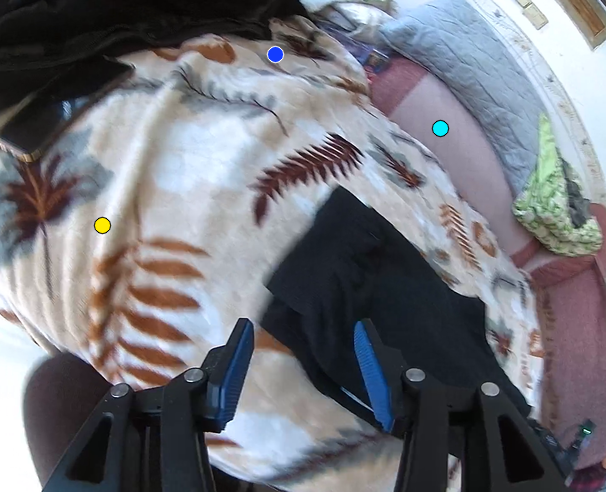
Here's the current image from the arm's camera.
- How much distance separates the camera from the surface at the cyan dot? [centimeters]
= 56.6
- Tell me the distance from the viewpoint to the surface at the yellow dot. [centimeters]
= 12.7
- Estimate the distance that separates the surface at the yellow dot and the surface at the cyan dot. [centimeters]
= 72.1
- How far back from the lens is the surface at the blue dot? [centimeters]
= 39.3
